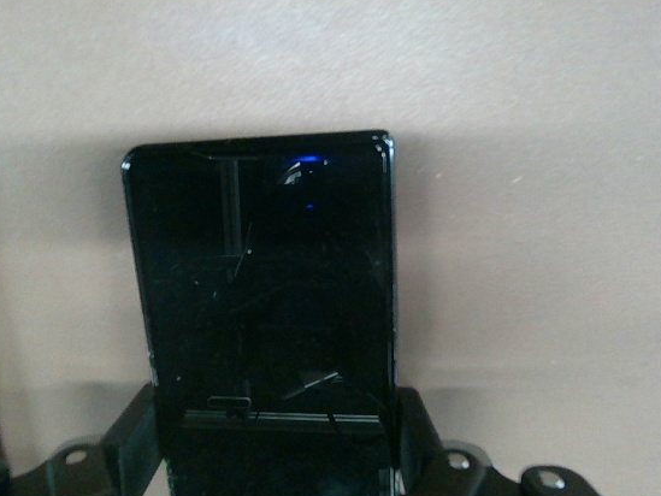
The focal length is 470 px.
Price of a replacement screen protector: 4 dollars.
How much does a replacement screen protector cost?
A replacement screen protector costs 4 dollars.

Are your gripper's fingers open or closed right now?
Open, spread around an object

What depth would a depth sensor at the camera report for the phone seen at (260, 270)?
122 mm

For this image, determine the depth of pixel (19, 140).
126 mm

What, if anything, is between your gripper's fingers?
A glossy black phone-like slab

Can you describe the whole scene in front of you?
A glossy black rectangular object with rounded corners, much like a phone, sits between two black gripper fingers at the bottom of the view. Its shiny face shows reflections, small light marks and a blue glint near the top. Behind it is a plain, pale beige surface with soft shadows.

